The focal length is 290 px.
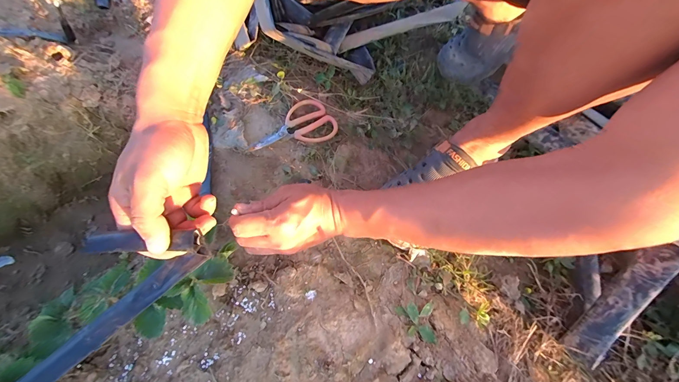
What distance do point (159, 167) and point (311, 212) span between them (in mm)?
146

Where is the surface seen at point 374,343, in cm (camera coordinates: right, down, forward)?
(4.0, 17.7, 33.1)

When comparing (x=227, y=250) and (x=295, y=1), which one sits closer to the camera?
(x=227, y=250)

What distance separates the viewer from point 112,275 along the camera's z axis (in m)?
0.350

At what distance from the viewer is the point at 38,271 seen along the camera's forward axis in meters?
0.578

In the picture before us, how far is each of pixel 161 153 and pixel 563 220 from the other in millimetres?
294

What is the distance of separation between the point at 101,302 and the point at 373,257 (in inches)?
13.14

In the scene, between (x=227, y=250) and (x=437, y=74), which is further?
(x=437, y=74)

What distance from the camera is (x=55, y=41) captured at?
55.9cm

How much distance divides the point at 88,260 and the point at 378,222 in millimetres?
637

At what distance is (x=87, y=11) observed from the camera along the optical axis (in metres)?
0.645

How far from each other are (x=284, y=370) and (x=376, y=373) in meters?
0.102

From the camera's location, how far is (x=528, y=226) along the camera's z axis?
203mm

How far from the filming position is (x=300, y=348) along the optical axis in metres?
0.322

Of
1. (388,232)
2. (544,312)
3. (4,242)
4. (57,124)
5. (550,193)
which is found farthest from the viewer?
(4,242)

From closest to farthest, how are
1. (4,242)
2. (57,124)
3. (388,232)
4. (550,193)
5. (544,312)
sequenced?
(550,193), (388,232), (544,312), (57,124), (4,242)

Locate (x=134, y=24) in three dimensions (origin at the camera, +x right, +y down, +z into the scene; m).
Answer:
(-0.469, -0.379, 0.653)

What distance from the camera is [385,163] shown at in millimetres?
507

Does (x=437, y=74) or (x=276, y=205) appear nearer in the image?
(x=276, y=205)

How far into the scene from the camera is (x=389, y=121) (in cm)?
56.1

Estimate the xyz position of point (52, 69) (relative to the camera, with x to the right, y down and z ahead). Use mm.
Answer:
(-535, -225, 533)

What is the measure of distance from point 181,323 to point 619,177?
0.436 metres

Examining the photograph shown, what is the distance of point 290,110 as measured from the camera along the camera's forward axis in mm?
520
